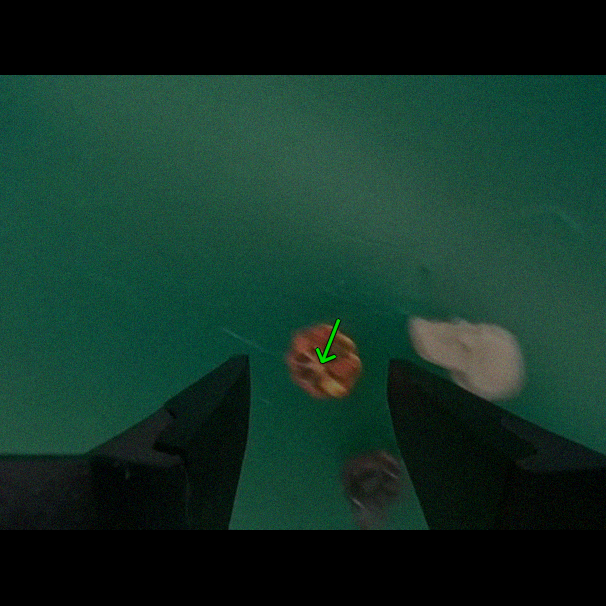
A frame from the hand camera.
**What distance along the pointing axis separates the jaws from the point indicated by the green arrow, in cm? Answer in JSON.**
{"answer_cm": 3}

